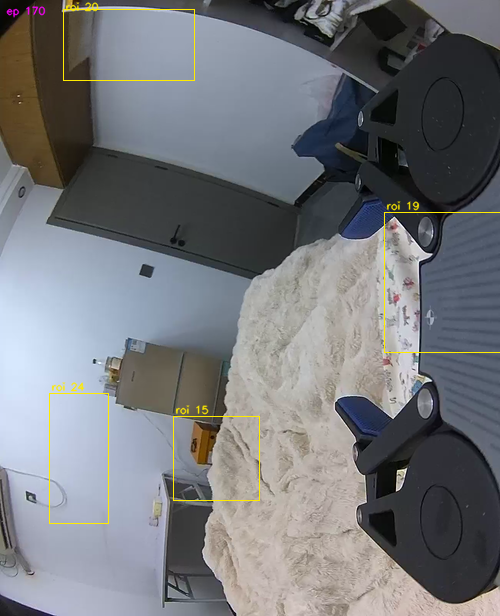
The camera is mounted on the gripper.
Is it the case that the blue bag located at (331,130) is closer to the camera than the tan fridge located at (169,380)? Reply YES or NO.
YES
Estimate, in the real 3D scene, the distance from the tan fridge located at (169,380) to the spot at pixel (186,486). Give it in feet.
Estimated: 2.9 feet.
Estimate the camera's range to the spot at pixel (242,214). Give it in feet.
Depth: 7.7 feet.
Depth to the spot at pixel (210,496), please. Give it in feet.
It's roughly 5.5 feet from the lens.
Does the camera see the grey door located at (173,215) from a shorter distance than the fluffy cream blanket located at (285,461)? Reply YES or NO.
NO
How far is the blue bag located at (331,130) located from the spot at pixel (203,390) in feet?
About 5.2 feet.
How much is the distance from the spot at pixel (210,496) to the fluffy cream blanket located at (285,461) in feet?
My estimate is 4.3 feet.
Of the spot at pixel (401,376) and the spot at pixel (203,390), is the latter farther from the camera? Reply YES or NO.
YES
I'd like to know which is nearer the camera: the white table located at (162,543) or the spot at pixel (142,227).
The white table located at (162,543).
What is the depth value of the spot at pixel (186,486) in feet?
I'd estimate 5.8 feet.
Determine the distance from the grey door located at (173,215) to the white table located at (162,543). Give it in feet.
7.9 feet or so.
